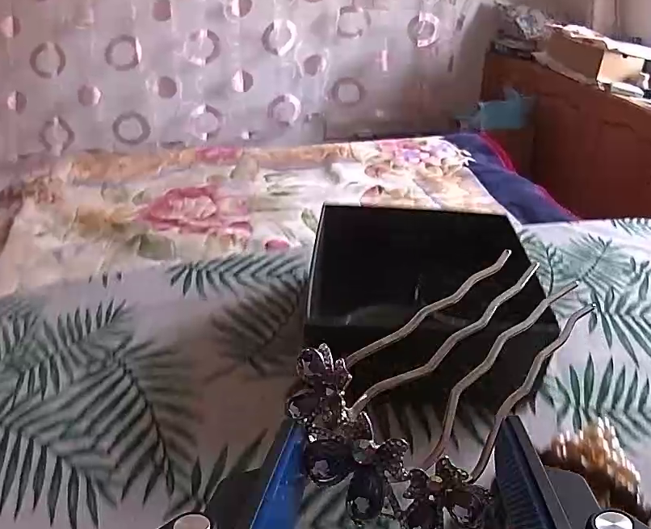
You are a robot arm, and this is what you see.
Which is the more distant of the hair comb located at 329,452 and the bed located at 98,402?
bed
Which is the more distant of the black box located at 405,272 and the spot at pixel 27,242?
spot at pixel 27,242
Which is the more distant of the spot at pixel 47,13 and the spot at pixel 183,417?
spot at pixel 47,13
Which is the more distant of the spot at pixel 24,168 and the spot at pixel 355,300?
spot at pixel 24,168
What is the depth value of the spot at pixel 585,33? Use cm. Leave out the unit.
156.2
